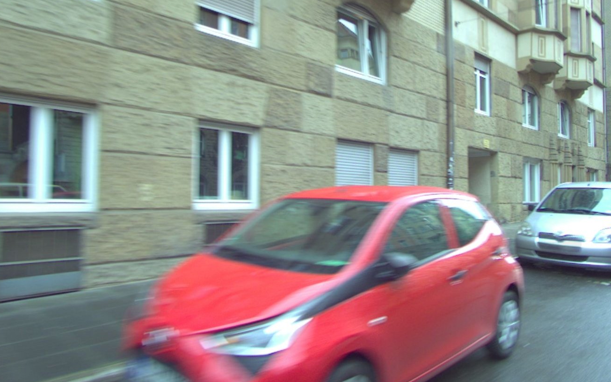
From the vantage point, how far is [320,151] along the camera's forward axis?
920 cm

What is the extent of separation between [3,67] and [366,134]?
711cm

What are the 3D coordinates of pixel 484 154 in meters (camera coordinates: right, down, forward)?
(5.85, -1.17, 15.94)

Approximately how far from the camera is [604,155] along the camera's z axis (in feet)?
79.8

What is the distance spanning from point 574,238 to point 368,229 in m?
4.64

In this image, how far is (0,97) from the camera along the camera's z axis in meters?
5.25

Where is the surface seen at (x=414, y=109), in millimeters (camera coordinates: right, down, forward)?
(2652, -1950, 11734)

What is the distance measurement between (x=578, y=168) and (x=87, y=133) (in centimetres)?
2174

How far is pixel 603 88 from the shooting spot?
2469 cm

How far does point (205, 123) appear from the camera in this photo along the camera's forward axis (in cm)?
742

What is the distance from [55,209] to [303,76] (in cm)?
504

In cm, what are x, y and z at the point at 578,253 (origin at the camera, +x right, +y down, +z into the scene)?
(432, 95, 790)

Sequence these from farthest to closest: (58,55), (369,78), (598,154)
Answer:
(598,154)
(369,78)
(58,55)

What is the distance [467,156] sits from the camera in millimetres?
16275

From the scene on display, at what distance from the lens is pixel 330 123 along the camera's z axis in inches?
371

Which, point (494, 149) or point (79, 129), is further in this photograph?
point (494, 149)

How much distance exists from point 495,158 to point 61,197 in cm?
1344

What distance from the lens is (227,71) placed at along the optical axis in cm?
751

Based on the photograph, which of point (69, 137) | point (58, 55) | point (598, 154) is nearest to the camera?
point (58, 55)

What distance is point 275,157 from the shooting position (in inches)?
328

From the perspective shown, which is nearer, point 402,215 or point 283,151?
point 402,215

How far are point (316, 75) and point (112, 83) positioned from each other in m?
4.22

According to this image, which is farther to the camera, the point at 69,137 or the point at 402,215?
the point at 69,137
